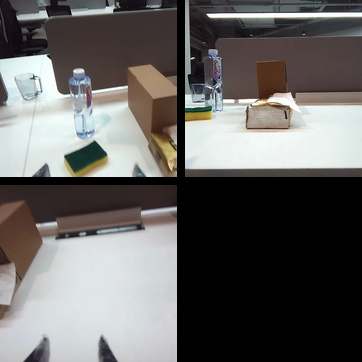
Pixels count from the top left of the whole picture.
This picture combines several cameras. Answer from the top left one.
Between the sponge at column 86, row 159 and the bottle at column 82, row 105, the distance is 15.4 centimeters.
The longest side of the sponge at column 86, row 159 is approximately 10.9 centimeters.
The span of the bottle at column 82, row 105 from edge to edge is 5.8 centimeters.
